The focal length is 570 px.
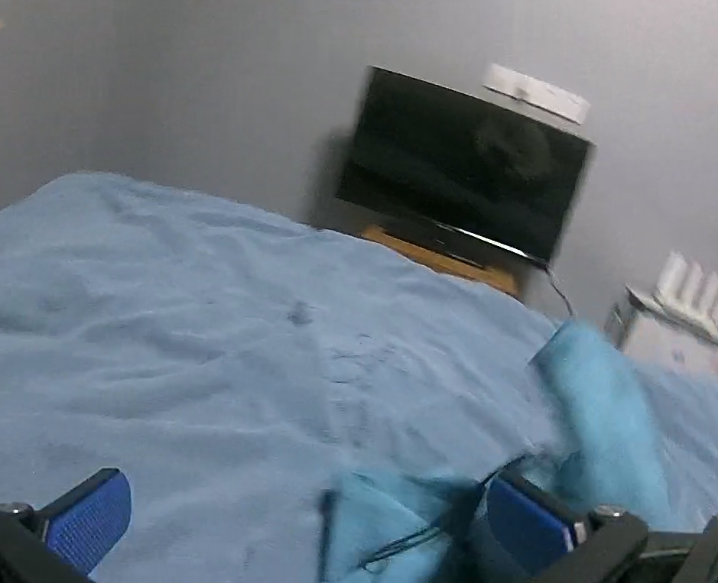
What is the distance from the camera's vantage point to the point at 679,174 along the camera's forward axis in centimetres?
174.0

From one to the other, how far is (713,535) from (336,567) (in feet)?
1.059

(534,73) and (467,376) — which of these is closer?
(467,376)

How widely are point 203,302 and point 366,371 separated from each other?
0.740 ft

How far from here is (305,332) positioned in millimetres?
709

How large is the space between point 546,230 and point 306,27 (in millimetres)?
1096

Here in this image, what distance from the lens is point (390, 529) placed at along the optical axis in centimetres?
41.3

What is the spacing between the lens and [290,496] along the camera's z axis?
0.428 meters

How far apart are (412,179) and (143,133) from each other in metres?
1.095

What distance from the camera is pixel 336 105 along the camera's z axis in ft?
6.409

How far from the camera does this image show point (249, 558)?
1.188ft

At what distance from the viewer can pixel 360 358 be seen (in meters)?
0.707

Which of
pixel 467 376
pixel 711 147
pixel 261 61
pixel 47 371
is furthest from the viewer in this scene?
pixel 261 61

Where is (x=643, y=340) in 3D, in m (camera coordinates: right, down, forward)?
(0.931, 0.140, 1.698)

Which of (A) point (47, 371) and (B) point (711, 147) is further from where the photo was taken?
(B) point (711, 147)

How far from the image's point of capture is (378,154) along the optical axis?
1804mm

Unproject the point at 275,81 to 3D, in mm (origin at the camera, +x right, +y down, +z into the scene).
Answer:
(-289, -771, 1978)

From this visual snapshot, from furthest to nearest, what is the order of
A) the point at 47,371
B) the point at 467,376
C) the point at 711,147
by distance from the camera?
the point at 711,147 → the point at 467,376 → the point at 47,371

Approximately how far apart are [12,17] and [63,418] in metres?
1.721

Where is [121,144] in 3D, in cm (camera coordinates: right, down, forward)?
(-94.8, -61.4, 213.2)

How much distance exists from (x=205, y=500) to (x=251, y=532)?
4.4 centimetres

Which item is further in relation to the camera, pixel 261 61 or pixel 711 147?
pixel 261 61

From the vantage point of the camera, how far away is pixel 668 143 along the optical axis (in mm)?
1730
